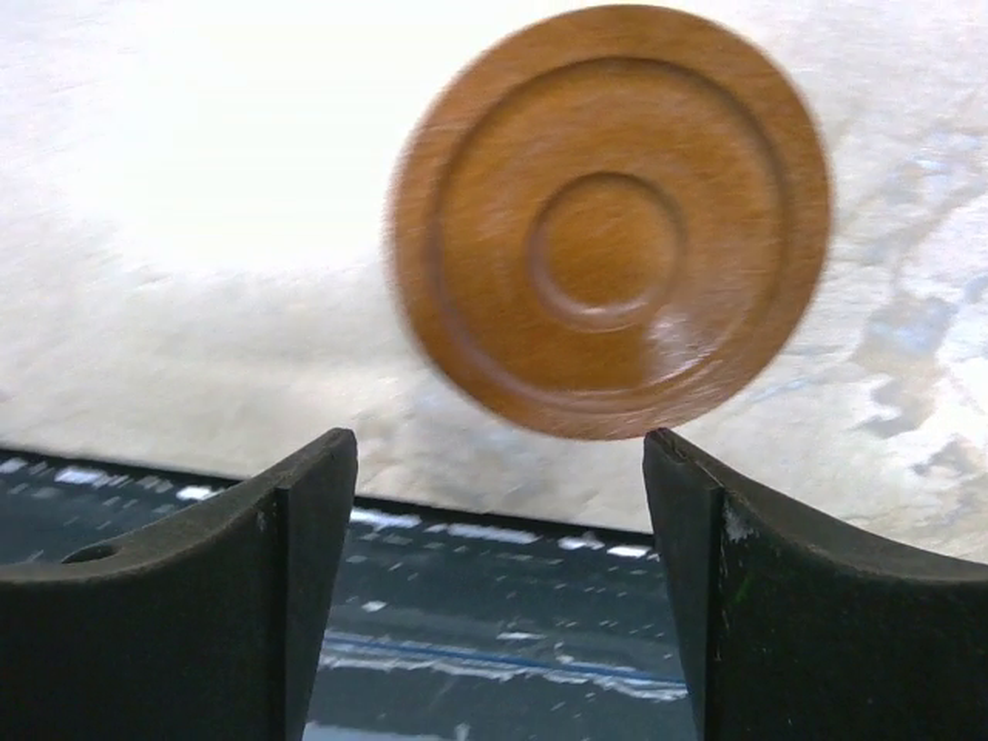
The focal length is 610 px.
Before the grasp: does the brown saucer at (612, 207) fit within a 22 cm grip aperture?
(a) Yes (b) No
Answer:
(a)
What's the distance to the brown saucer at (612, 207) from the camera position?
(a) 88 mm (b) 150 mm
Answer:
(b)
